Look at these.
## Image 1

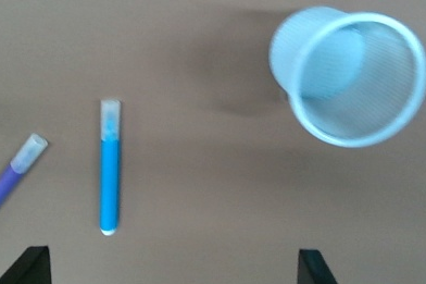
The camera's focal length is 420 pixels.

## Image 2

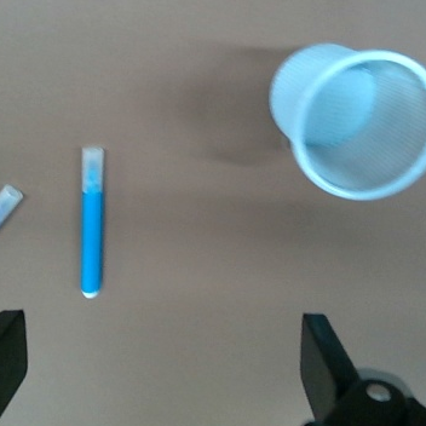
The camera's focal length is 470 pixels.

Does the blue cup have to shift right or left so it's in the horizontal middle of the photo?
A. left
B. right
A
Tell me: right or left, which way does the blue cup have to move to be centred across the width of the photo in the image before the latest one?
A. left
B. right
A
